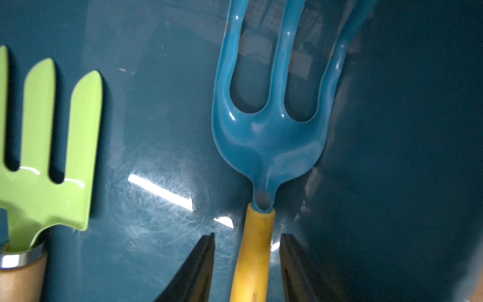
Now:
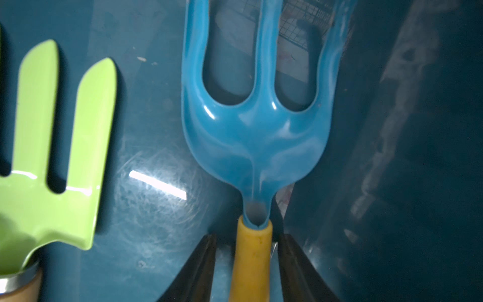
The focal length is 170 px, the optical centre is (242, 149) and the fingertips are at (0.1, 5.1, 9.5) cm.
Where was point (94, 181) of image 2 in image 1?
[87, 173]
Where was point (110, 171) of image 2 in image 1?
[99, 165]
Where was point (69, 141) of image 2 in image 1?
[65, 140]
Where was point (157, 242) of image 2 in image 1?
[143, 224]
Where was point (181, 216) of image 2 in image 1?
[162, 200]
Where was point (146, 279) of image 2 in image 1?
[135, 257]
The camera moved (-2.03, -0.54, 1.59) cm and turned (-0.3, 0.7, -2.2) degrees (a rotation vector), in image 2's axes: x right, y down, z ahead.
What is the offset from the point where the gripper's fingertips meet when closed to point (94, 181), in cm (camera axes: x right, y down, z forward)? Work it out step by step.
In image 1: (87, 173)
Lens distortion: small, but non-square pixels can throw off triangulation
Estimated depth ≈ 8.0 cm
Right of the camera = (x − centre x) × depth ÷ focal length = (94 − 242) × 8.0 ÷ 170 = -7.0 cm
Down from the camera = (y − centre y) × depth ÷ focal length = (181 − 149) × 8.0 ÷ 170 = 1.5 cm
From the fingertips = (right, down, depth) − fingertips = (-7.0, 1.5, 8.0) − (0.1, 5.1, 9.5) = (-7.1, -3.6, -1.5) cm
Between the fingers? no
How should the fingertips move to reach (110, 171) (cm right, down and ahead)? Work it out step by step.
In image 1: (99, 165)
Lens distortion: small
With the camera's turn undone = (99, 165) rotated by (0.3, -0.7, 2.2) degrees = (95, 159)
Shift in x = 95 − 110 = -15 px
Pixels from centre = 95 − 242 = -147 px
Depth = (focal length × move right − pixels from centre × move ahead) ÷ shift = (170 × (-2.03) − (-147) × 1.59) ÷ (-15) = (-345.1 − (-233.73)) ÷ (-15) = -111.37 ÷ (-15) = 7.4 cm
Right of the camera = (x − centre x) × depth ÷ focal length = (110 − 242) × 7.4 ÷ 170 = -5.7 cm
Down from the camera = (y − centre y) × depth ÷ focal length = (171 − 149) × 7.4 ÷ 170 = 1.0 cm
From the fingertips = (right, down, depth) − fingertips = (-5.7, 1.0, 7.4) − (0.1, 5.1, 9.5) = (-5.8, -4.1, -2.1) cm
Between the fingers? no
